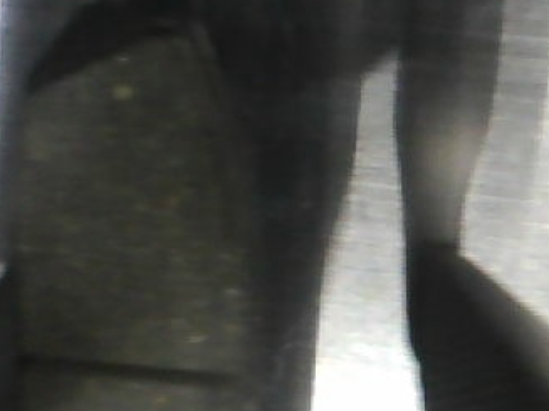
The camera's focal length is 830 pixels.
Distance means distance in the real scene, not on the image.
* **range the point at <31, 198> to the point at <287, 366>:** 51 mm
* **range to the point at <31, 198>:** 105 mm
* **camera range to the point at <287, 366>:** 134 mm
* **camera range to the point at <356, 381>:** 134 mm
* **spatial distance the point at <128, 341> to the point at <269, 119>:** 37 mm
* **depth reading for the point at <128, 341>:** 112 mm
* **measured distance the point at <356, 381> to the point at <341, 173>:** 33 mm
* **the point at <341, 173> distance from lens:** 125 mm
